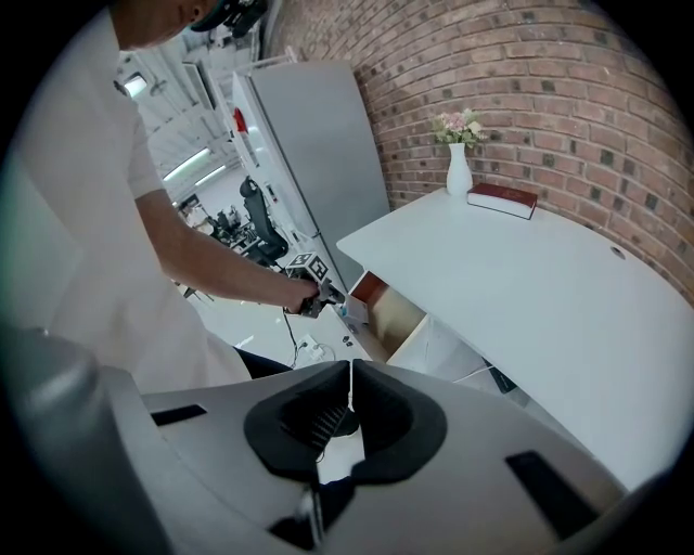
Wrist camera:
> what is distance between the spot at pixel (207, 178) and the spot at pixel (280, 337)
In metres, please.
It's about 4.487 m.
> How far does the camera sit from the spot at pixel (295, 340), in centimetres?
Its depth is about 134.6 cm.
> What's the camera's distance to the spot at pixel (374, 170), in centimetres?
Close to 88.8 cm.
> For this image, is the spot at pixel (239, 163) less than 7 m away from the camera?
Yes
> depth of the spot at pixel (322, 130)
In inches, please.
That's 25.5 in.
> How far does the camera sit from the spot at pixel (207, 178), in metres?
It's 3.035 m away.
